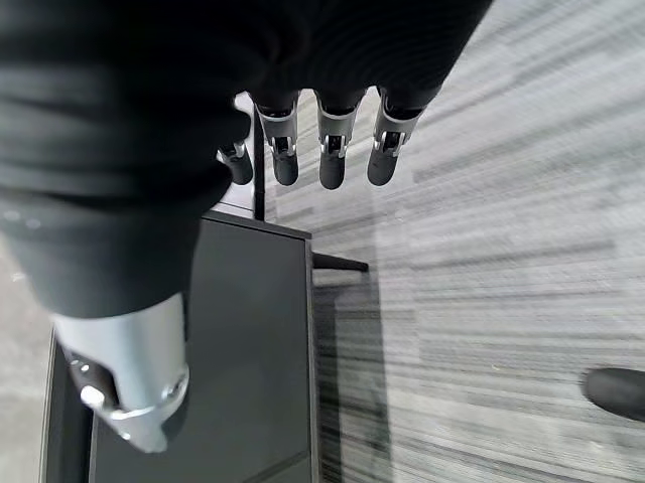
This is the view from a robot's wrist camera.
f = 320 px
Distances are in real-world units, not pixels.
Prompt: How far is the spot at (66, 233) from the spot at (597, 25)? Roughly is fine.
Response: 786 mm

Prompt: Which one is more in the foreground, the spot at (446, 289) or the spot at (361, 396)?
Response: the spot at (446, 289)

Prompt: How far is the spot at (361, 396) away from the spot at (181, 294)? Roughly is fine.
Response: 804 mm

Prompt: The spot at (597, 25) is how far from the camera? Roughly is fine.
Response: 509 mm

Prompt: Give me the depth of the spot at (434, 182). Roughly is fine.
Response: 689 mm

Prompt: The spot at (434, 182) from the spot at (191, 410), distance? Roughly is fine.
Response: 621 mm

Prompt: What's the distance from my viewpoint to the spot at (191, 410)? Roughly is fine.
Response: 411 mm

